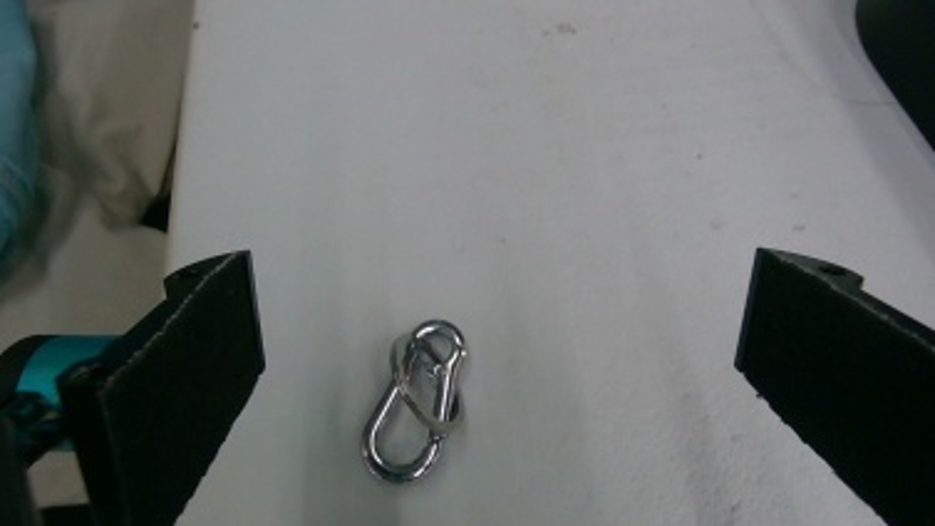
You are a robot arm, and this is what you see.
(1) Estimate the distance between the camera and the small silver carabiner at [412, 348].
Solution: about 0.166 m
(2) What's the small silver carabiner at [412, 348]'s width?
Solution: about 0.022 m
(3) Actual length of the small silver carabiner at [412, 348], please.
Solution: about 0.048 m
